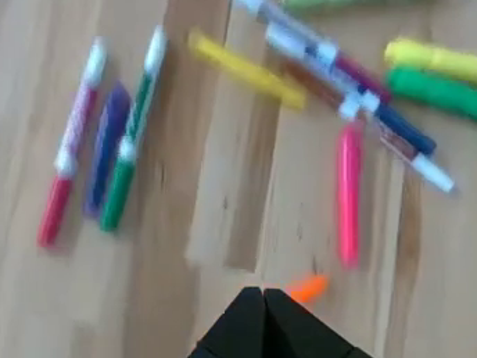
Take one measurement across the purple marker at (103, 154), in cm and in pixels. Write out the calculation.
Physical size ≈ 8.5 cm
Endpoints: (87, 214), (123, 87)
Size in pixels = √((123 − 87)² + (214 − 87)²) = 132 px
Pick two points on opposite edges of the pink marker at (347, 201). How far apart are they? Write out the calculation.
Physical size ≈ 9.4 cm
Endpoints: (345, 265), (351, 124)
Size in pixels = √((351 − 345)² + (265 − 124)²) = 141 px
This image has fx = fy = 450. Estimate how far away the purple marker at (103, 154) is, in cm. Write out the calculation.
Distance from the camera = focal length × physical size / size in pixels = 450 × 8.5 / 132 = 29.0 cm
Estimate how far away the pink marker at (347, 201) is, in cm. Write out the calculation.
Distance from the camera = focal length × physical size / size in pixels = 450 × 9.4 / 141 = 30.0 cm
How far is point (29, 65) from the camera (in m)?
0.292
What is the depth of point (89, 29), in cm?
29.9
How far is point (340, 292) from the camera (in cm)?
28.1
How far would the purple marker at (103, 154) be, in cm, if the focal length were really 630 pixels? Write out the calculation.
Distance from the camera = focal length × physical size / size in pixels = 630 × 8.5 / 132 = 40.6 cm
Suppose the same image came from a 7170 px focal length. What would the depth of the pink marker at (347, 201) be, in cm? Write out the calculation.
Distance from the camera = focal length × physical size / size in pixels = 7170 × 9.4 / 141 = 478.0 cm
